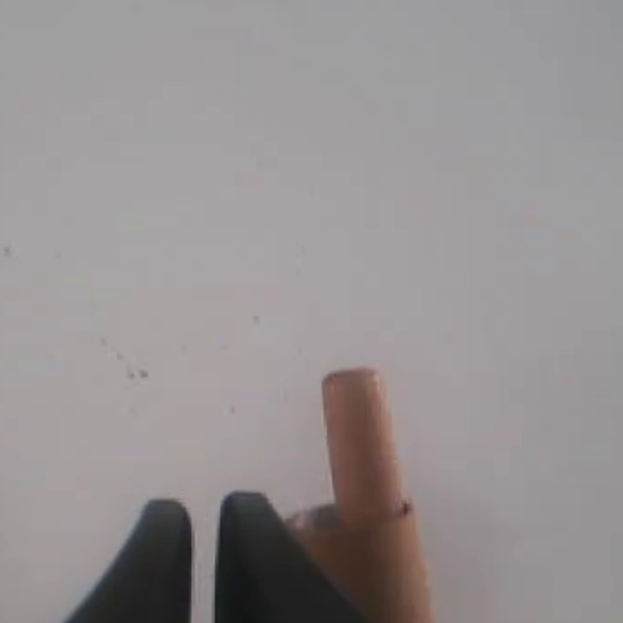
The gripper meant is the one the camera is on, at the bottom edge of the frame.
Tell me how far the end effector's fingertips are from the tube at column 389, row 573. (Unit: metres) 0.209 metres
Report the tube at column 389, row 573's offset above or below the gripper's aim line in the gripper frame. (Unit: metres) down: 0.108 metres
